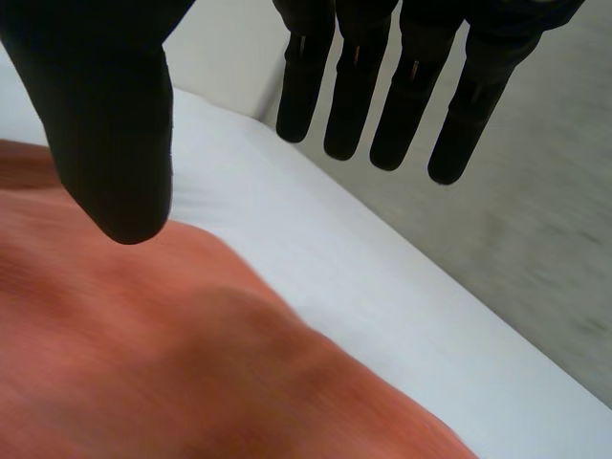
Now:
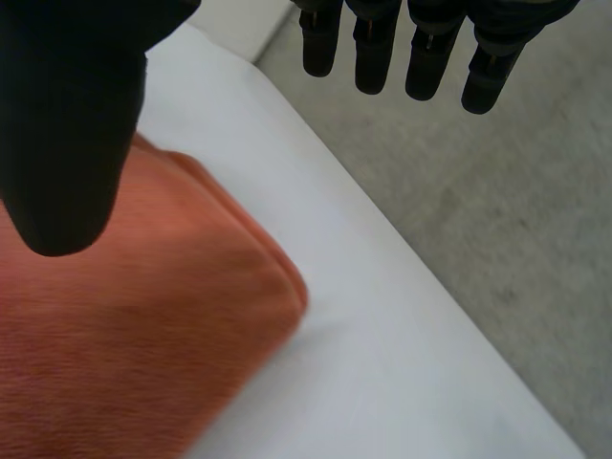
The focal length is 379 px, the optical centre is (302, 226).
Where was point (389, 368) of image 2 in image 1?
out of view
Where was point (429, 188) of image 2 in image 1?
[470, 216]
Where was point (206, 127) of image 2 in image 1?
[217, 192]
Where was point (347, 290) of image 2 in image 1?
[414, 359]
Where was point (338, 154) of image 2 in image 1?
[359, 195]
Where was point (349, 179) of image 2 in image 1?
[378, 220]
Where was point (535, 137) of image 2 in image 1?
[583, 140]
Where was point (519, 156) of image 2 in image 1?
[568, 164]
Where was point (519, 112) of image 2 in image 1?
[556, 117]
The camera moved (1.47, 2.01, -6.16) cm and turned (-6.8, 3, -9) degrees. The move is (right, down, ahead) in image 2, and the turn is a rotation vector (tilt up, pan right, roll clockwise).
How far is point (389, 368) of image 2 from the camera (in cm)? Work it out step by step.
Match in image 1: out of view, so can't triangulate
Depth ≈ 33.8 cm
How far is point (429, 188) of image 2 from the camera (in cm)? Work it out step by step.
Match in image 1: (470, 216)
Lens distortion: small
Corrected for the turn = (470, 216) rotated by (6.8, -3, 9) degrees = (451, 196)
Disparity in x = 451 - 429 = 22 px
Pixels from centre = 451 - 302 = 149 px
Depth = (focal length * move right - pixels from centre * move ahead) / disparity = (379 * 1.47 - 149 * (-6.16)) / 22 = (557.13 - (-917.84)) / 22 = 1474.97 / 22 = 67.0 cm
